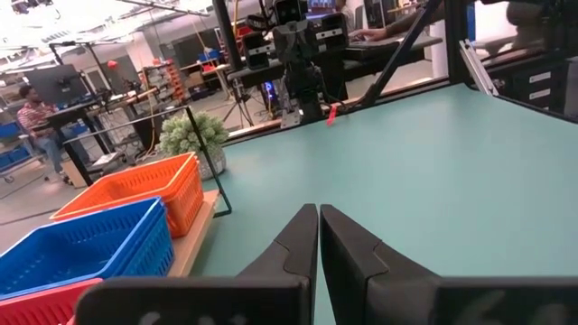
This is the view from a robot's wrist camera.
Checking: how far is the surface at x=148, y=238 from my camera right now? In centimeters, please.
Answer:
It's about 28.0 centimetres away.
What's the depth to the surface at x=200, y=185? In centimeters, please.
Answer:
Around 44.0 centimetres.
Does the surface at x=358, y=289 lie beyond 10 centimetres of the camera? Return a boolean.
Answer:
false
please estimate depth for the surface at x=82, y=264
In centimeters, please.
Answer:
Approximately 35.1 centimetres.
How far apart are the surface at x=82, y=264 and the surface at x=148, y=238 in real space, point to point? In centimeters, please.
Answer:
Straight line: 14.6 centimetres.
Is distance camera to the surface at x=123, y=231 smaller than 20 centimetres? Return a boolean.
Answer:
false
camera to the surface at x=87, y=300 distance pls
In centimeters, please.
Answer:
Maybe 3.5 centimetres.
